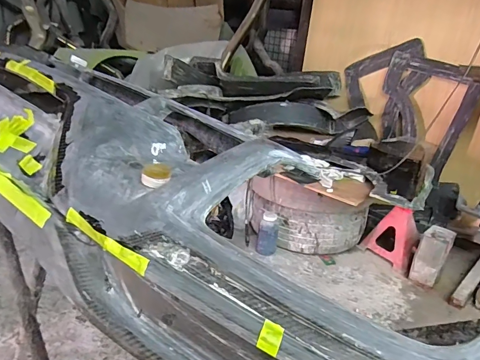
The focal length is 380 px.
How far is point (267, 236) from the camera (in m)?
1.67
